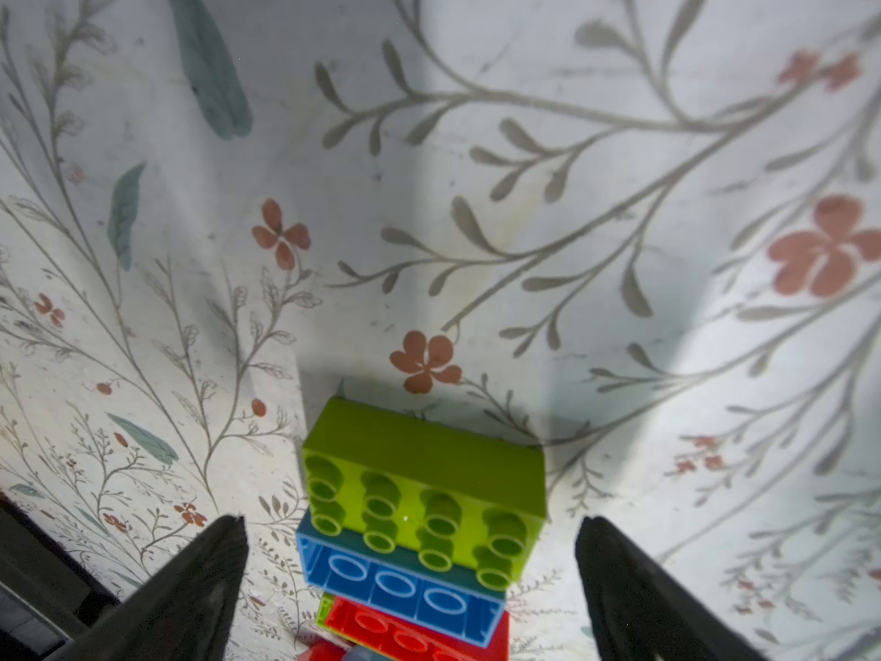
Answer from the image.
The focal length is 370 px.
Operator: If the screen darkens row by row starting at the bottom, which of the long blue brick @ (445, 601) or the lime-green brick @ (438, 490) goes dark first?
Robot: the long blue brick
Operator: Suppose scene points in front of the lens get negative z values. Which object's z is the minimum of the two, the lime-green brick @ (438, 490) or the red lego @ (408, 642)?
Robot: the red lego
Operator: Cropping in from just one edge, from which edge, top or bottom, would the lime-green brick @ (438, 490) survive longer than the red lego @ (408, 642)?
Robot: bottom
